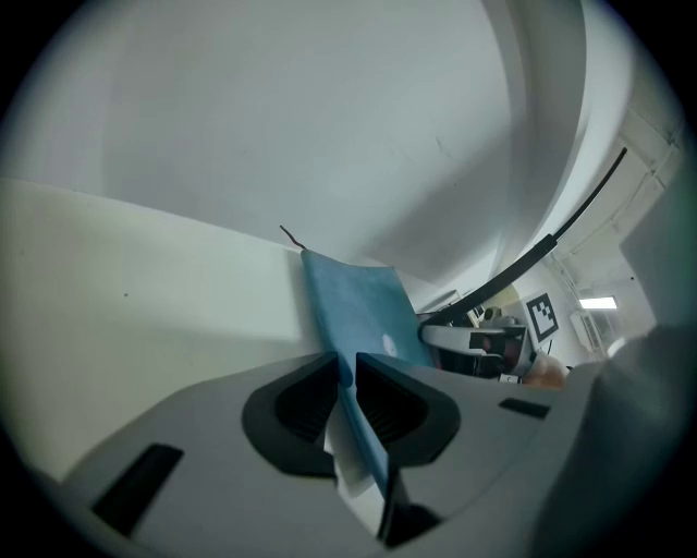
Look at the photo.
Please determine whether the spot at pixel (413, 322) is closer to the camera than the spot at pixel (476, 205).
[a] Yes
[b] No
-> [a] Yes
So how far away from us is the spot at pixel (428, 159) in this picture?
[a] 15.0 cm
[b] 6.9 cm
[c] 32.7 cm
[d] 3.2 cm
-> [c] 32.7 cm
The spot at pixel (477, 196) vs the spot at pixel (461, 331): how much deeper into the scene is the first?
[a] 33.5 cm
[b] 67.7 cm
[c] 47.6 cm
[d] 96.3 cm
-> [a] 33.5 cm
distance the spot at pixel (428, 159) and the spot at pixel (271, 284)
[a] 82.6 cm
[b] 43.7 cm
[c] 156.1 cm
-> [b] 43.7 cm
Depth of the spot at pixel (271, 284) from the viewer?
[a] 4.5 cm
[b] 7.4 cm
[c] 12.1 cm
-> [c] 12.1 cm
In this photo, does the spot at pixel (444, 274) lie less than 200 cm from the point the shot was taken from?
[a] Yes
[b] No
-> [a] Yes
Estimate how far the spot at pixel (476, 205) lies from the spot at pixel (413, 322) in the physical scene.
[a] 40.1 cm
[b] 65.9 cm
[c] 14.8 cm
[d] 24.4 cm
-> [b] 65.9 cm
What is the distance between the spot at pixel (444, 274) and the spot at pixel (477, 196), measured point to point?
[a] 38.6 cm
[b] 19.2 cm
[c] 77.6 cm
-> [c] 77.6 cm
